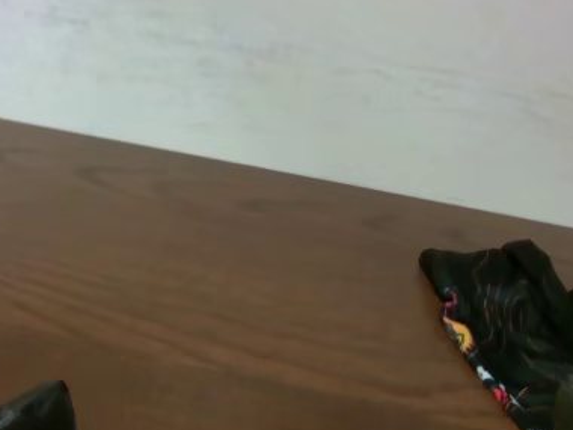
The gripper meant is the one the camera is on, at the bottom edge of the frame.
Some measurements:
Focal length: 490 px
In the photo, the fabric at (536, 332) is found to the right of the gripper.
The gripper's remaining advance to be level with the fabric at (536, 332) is 10.5 in.
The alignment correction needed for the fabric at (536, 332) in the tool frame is 7.3 in to the right and 6.6 in down.
